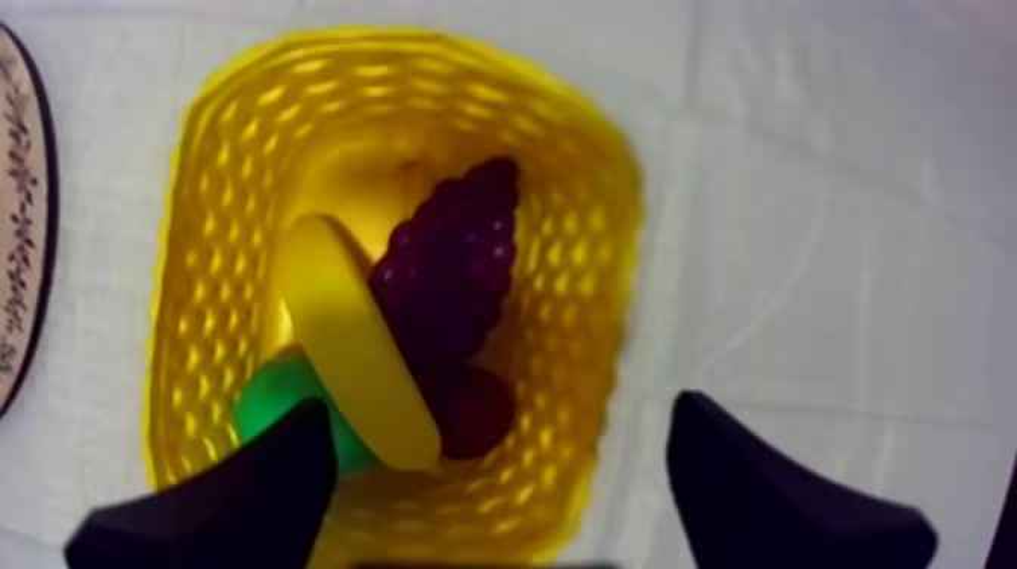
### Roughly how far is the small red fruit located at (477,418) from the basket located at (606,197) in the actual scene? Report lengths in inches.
Going straight from the small red fruit located at (477,418) to the basket located at (606,197) covers 4.6 in.

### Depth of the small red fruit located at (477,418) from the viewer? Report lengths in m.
Along the camera's viewing axis, the small red fruit located at (477,418) is 0.269 m out.

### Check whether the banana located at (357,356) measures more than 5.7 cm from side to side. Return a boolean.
False

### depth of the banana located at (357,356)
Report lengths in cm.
The range from the camera to the banana located at (357,356) is 23.3 cm.

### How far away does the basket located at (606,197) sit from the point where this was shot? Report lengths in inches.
Relative to the camera, the basket located at (606,197) sits at a depth of 9.5 in.

